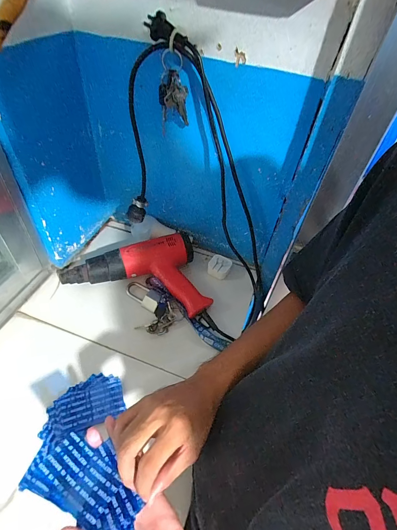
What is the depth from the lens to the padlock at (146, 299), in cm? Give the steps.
Opposite edges: (127, 285), (158, 305)
Physical span across the line of sight ≈ 7.4 cm
Apparent span = sqrt((158 - 127)^2 + (305 - 285)^2) = 37 px
Focal length ≈ 290 px
Depth = focal length * physical span / apparent span = 290 * 7.4 / 37 = 58.0 cm
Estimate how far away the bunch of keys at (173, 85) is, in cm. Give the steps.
Opposite edges: (163, 51), (165, 131)
Physical span across the line of sight ≈ 12.2 cm
Apparent span = sqrt((165 - 163)^2 + (131 - 51)^2) = 80 px
Depth = focal length * physical span / apparent span = 290 * 12.2 / 80 = 44.2 cm
